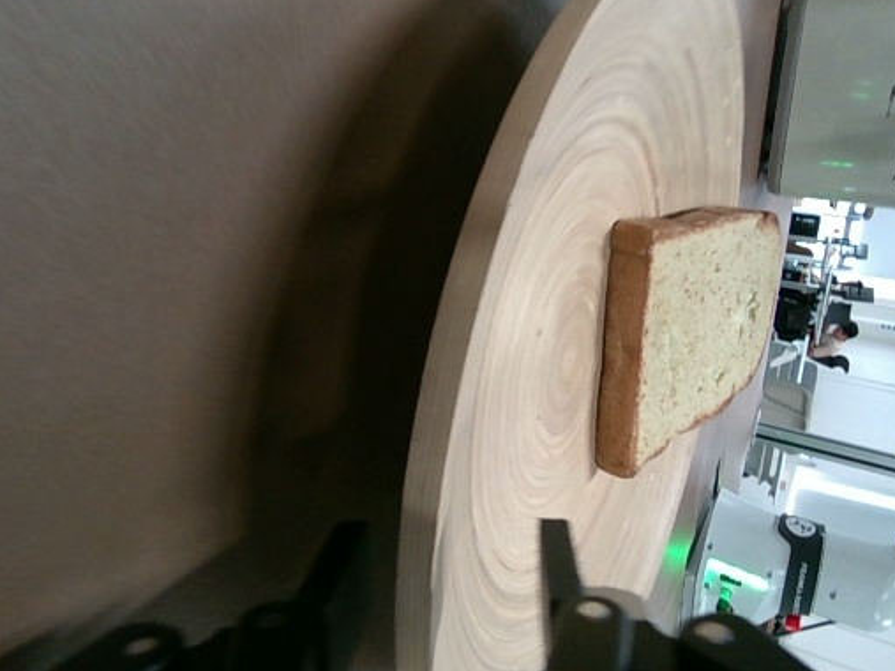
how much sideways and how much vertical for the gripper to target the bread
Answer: Right by 9.6 centimeters; up by 6.1 centimeters
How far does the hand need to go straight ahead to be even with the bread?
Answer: Approximately 14.5 centimeters
